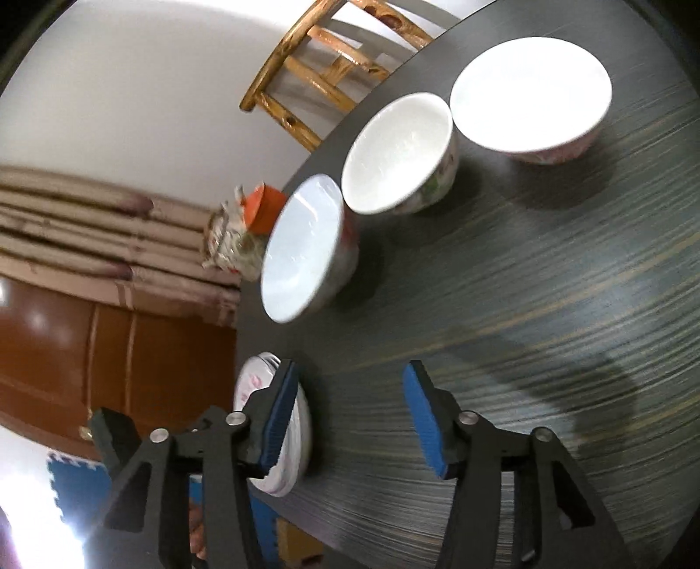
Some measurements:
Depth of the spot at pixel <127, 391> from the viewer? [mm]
699 mm
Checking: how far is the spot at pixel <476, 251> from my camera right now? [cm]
16.5 cm
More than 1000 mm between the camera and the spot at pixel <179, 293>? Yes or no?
no
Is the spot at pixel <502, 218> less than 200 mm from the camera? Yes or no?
yes
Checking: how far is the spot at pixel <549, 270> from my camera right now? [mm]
122 mm
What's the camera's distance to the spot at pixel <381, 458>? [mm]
189 mm
